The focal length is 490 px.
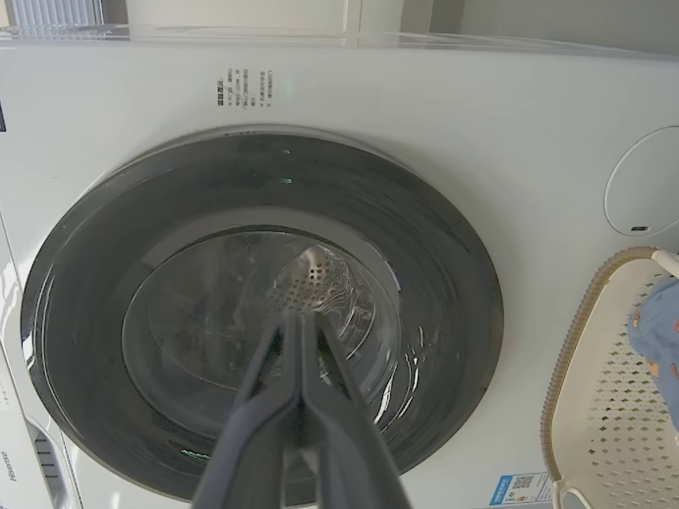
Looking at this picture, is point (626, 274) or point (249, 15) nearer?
point (626, 274)

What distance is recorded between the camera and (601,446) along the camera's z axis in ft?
1.81

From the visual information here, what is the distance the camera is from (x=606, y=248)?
0.51 metres

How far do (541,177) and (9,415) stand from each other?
0.62 m

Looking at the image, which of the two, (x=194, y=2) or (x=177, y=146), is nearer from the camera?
(x=177, y=146)

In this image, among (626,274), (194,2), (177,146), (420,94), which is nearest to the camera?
(177,146)

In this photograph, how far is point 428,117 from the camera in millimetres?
417

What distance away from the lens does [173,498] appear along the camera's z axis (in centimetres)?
54.9

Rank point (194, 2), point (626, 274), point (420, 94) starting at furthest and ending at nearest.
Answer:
1. point (194, 2)
2. point (626, 274)
3. point (420, 94)

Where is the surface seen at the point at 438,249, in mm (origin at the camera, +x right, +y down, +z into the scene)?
(85, -4, 431)

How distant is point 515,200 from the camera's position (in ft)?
1.54

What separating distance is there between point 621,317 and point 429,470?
291 millimetres

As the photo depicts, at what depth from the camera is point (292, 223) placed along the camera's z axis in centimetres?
42.0

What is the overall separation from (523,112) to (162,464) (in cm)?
51.7

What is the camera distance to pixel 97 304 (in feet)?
1.38

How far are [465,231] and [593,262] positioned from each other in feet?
0.58

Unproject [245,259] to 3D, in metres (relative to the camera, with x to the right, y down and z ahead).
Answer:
(-0.097, 0.006, 0.491)

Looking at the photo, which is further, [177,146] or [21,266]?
[21,266]

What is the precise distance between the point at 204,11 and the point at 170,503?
1012 millimetres

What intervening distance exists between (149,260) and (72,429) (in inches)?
8.65

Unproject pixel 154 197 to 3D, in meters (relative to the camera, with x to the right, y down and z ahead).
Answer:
(-0.142, -0.043, 0.359)

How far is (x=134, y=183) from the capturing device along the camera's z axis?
34.5 centimetres

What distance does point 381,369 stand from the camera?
1.831ft
